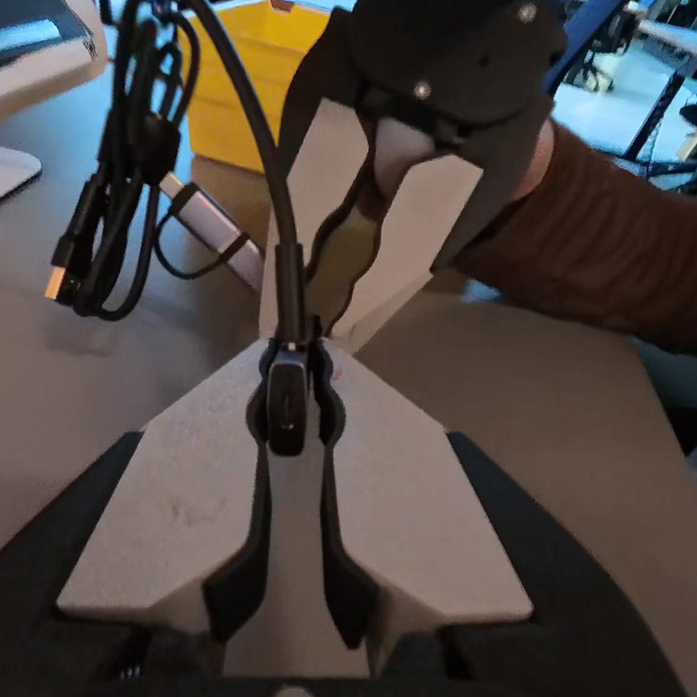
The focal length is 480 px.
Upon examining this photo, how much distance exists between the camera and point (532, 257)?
32.2cm

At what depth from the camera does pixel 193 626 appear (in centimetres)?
6.2

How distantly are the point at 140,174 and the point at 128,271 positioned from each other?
0.134 m

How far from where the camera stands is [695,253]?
32.6 centimetres

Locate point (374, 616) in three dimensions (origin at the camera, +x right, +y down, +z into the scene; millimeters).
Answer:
(3, 40, 68)

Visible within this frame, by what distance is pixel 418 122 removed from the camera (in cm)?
19.6

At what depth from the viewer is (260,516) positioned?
2.91 inches

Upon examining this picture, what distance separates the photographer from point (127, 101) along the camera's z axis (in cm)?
16.9

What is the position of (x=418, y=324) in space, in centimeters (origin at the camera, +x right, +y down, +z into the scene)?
(4.2, -1.4, 32.1)

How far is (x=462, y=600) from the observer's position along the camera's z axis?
65 mm

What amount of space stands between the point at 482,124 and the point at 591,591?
0.164 meters

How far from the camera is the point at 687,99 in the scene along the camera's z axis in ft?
15.794

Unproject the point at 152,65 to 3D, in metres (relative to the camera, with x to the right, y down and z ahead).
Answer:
(-0.070, -0.098, 0.168)

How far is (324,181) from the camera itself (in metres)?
0.186
